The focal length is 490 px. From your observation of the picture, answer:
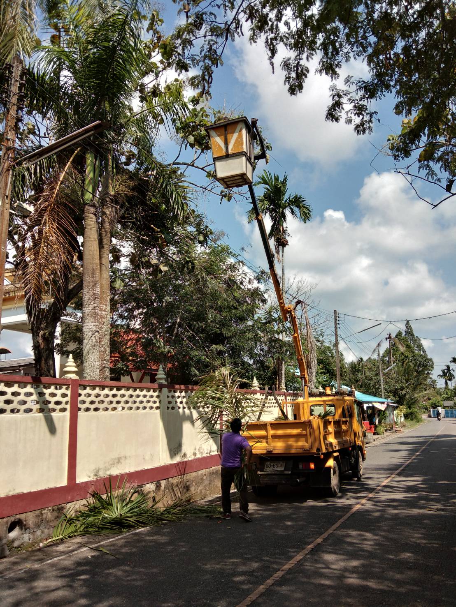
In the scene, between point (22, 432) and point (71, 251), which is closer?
point (22, 432)

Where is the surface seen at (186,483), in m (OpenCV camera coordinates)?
(-0.87, 3.80, 10.29)

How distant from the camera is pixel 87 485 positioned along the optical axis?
7469 mm

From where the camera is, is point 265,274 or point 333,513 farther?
point 265,274

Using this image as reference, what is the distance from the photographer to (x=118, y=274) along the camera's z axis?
48.6 feet

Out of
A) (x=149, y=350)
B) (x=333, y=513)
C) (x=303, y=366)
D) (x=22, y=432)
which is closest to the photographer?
(x=22, y=432)

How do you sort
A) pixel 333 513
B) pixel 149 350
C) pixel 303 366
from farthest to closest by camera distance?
pixel 149 350 → pixel 303 366 → pixel 333 513

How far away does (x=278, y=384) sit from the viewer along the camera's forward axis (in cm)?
1856

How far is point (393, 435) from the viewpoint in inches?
1431

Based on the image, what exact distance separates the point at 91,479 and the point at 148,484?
1578 millimetres

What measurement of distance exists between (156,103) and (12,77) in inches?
125

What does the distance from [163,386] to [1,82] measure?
607 cm

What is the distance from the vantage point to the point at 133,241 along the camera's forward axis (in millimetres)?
12805

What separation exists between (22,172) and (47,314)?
412 cm

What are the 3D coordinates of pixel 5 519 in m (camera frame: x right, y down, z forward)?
(-2.75, 2.68, 6.06)

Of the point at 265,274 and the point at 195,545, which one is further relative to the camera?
the point at 265,274

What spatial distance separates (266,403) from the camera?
1348 centimetres

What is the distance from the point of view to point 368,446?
25.1 metres

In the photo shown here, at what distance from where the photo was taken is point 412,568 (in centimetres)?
514

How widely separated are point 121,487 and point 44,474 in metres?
1.73

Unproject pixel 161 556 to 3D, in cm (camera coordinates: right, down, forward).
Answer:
(-82, 313, 604)

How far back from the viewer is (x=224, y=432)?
10484mm

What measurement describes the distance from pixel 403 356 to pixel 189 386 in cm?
5520
